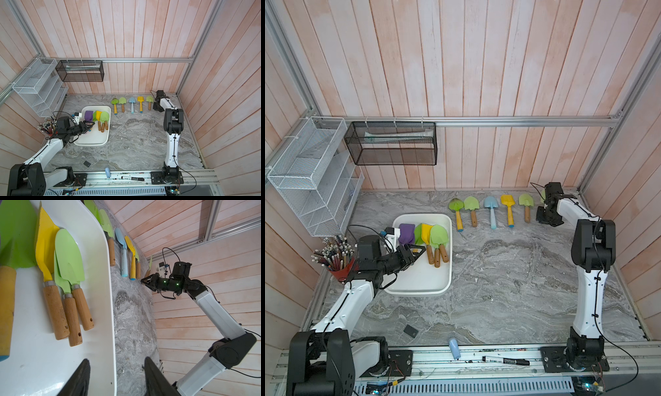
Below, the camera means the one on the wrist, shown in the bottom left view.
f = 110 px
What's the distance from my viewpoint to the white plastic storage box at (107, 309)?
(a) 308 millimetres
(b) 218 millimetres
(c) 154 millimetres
b

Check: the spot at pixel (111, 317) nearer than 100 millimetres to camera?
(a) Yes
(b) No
b

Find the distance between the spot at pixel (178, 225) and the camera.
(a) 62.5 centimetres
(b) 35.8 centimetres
a

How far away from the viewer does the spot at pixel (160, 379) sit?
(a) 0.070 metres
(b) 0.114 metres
a

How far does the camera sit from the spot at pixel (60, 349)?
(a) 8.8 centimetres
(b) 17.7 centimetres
b

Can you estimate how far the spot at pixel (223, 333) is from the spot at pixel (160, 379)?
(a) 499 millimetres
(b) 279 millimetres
a

